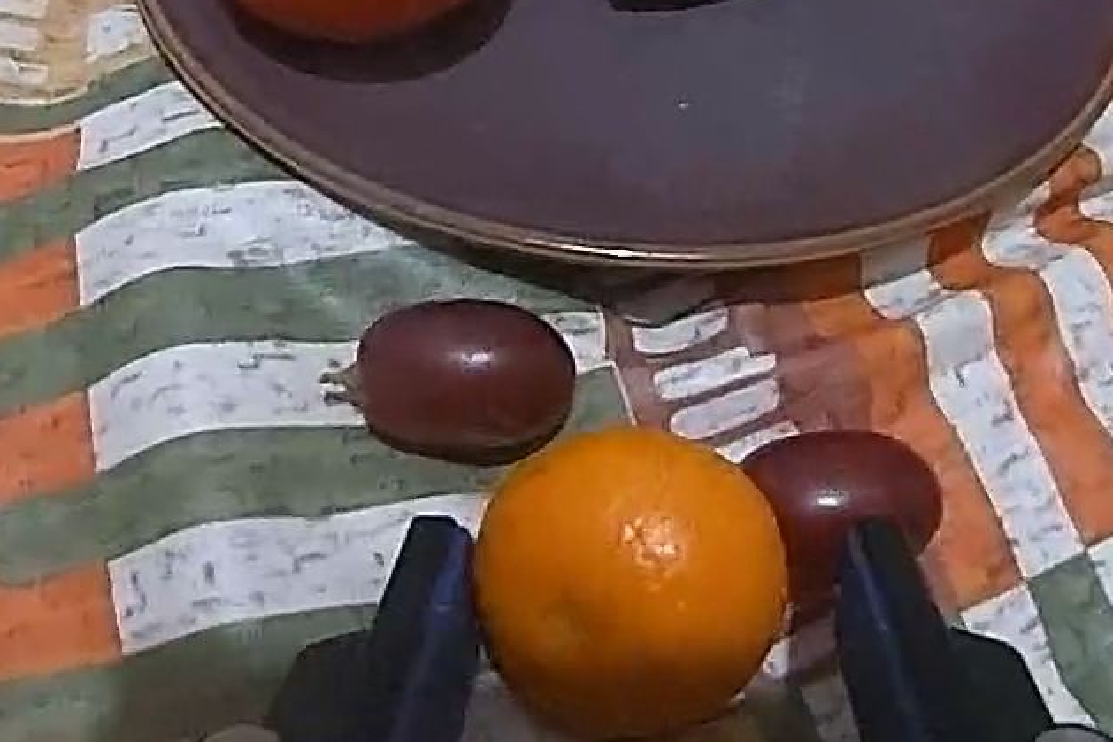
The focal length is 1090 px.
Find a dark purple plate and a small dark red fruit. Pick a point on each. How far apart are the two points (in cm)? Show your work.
Dark purple plate: pixel (586, 115), depth ~ 17.3 cm
Small dark red fruit: pixel (468, 379), depth ~ 13.1 cm
Gap across the image ~ 4.0 cm
Depth gap = 17.3 - 13.1 = 4.2 cm
Total distance = sqrt(gap across the image**2 + depth gap**2) = sqrt(4.0**2 + 4.2**2) = 5.8 cm
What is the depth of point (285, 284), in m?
0.142
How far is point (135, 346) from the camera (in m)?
0.133
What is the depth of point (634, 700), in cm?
10.8
